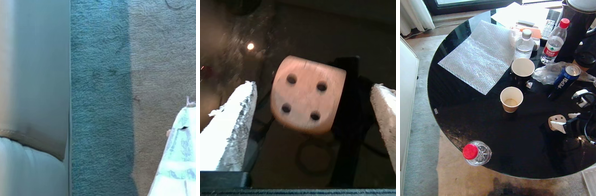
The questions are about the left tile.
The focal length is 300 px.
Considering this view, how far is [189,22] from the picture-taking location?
86.1cm

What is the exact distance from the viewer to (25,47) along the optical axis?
47.3cm

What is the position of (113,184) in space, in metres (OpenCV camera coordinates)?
(0.039, 0.215, 0.744)

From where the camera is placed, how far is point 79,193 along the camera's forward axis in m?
0.755

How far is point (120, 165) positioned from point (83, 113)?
0.173 metres

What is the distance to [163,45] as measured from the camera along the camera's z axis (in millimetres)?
852

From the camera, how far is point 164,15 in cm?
88.8

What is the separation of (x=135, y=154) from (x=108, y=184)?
0.326 ft

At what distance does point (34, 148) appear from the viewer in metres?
0.486

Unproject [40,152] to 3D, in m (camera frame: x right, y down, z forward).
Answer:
(-0.087, 0.086, 0.497)

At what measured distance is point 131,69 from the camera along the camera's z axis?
847 mm

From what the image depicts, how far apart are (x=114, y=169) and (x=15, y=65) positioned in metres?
0.408

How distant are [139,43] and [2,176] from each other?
0.592 metres

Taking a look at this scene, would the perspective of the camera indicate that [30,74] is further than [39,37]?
No

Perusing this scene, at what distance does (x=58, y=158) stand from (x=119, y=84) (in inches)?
12.82

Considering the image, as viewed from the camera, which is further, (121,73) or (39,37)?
(121,73)

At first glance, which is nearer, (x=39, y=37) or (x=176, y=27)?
(x=39, y=37)

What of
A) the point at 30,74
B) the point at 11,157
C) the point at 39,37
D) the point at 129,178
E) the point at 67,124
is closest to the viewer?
the point at 11,157

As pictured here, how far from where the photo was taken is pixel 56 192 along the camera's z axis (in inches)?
20.32

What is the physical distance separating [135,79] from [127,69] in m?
0.039

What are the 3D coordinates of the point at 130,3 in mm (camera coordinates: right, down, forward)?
(99, -281, 931)

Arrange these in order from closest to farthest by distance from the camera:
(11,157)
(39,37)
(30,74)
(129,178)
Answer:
1. (11,157)
2. (30,74)
3. (39,37)
4. (129,178)

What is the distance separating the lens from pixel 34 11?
52.7 centimetres
